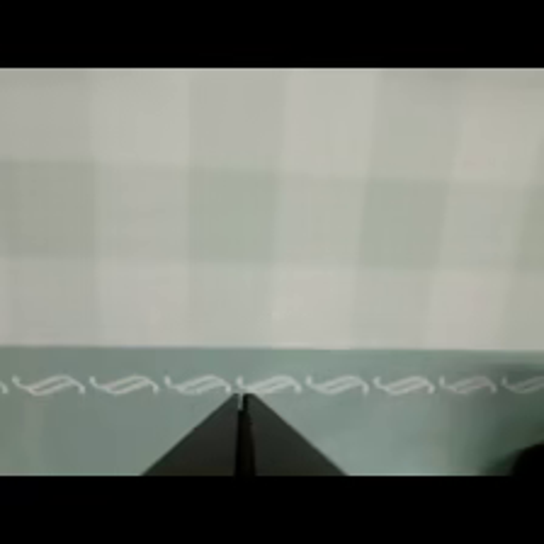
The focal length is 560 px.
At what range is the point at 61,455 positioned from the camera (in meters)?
0.296

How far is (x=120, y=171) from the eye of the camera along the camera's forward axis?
0.834 feet

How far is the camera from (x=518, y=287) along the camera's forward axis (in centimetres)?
30.2

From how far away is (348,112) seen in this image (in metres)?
0.259

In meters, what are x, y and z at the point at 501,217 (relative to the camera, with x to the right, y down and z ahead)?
(0.137, -0.044, 0.288)

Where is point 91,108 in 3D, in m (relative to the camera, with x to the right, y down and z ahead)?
(-0.063, -0.085, 0.243)

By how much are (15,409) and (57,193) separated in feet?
0.372

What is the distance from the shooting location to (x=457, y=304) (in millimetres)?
300

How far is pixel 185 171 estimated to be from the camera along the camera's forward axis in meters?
0.258

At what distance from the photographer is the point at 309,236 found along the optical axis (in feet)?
0.909

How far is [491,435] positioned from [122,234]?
0.240 m

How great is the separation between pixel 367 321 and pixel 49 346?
0.164 metres

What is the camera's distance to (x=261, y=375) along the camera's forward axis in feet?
0.973

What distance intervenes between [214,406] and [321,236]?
0.106 m

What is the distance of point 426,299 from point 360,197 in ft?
0.223

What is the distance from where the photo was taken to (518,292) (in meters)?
0.303

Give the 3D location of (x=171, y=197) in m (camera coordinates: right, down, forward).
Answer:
(-0.031, -0.049, 0.261)

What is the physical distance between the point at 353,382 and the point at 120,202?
155 mm
